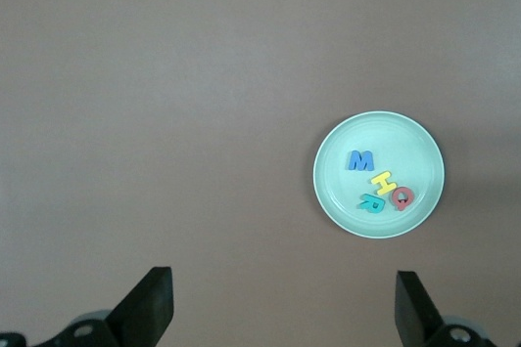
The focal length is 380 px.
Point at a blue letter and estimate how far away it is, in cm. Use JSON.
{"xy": [358, 161], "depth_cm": 60.0}
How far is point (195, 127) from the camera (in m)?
0.621
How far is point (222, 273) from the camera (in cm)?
64.8
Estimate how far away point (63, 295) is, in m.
0.674
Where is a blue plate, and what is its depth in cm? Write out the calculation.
Position in the image: (404, 151)
Edges: (313, 174), (444, 174)
Span in pixels = 444 − 313 = 131 px
Actual span ≈ 19.9 cm
Distance from the camera = focal length × actual span ÷ span in pixels = 380 × 19.9 ÷ 131 = 57.7 cm
